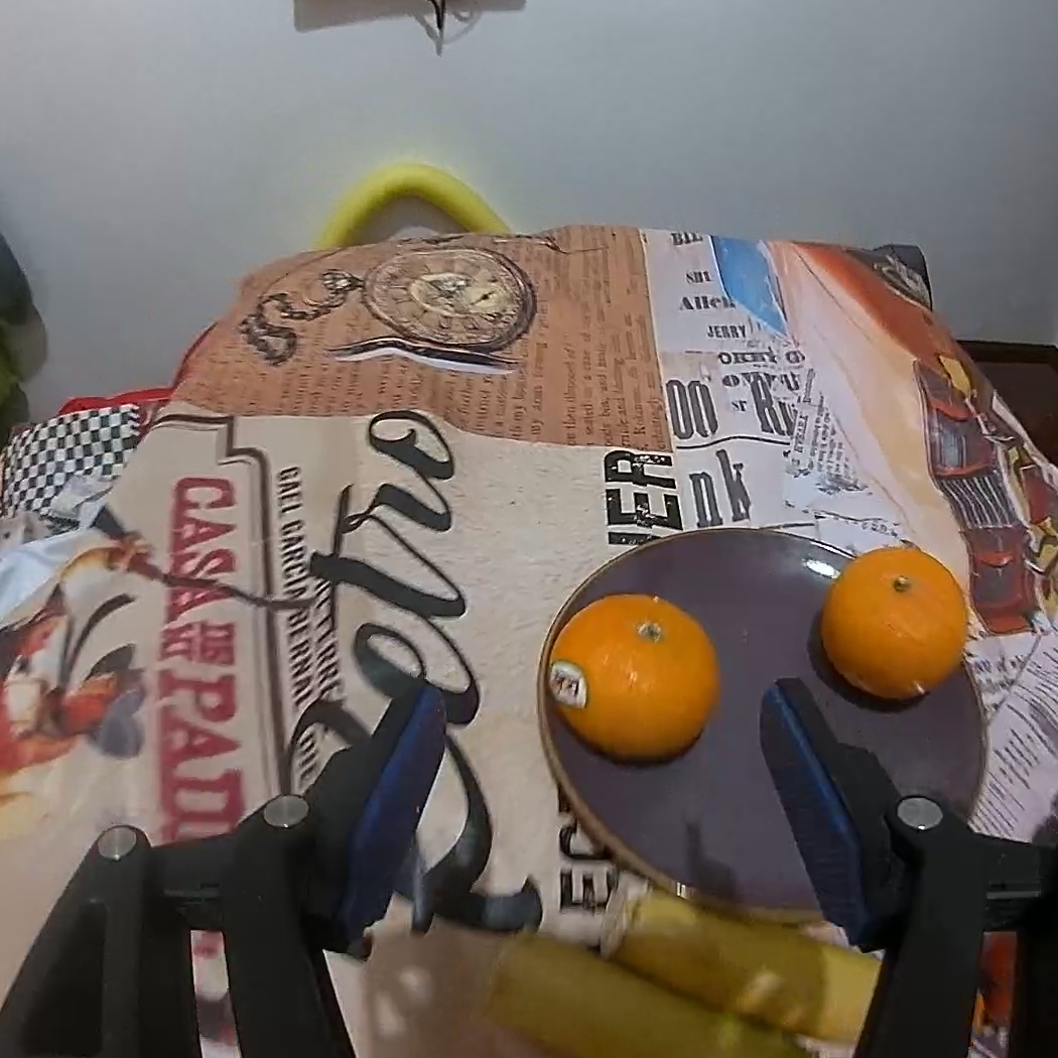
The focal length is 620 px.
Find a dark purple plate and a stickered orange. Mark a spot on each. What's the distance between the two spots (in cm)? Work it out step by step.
Dark purple plate: at (927, 748), depth ≈ 22.9 cm
Stickered orange: at (637, 676), depth ≈ 20.4 cm
Difference across the image ≈ 13.5 cm
Depth difference = 22.9 - 20.4 = 2.5 cm
Straight-line distance = √(difference across the image² + depth difference²) = √(13.5² + 2.5²) = 13.7 cm
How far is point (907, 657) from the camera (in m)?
0.225
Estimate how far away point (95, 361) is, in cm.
99.2
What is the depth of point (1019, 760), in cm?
22.9
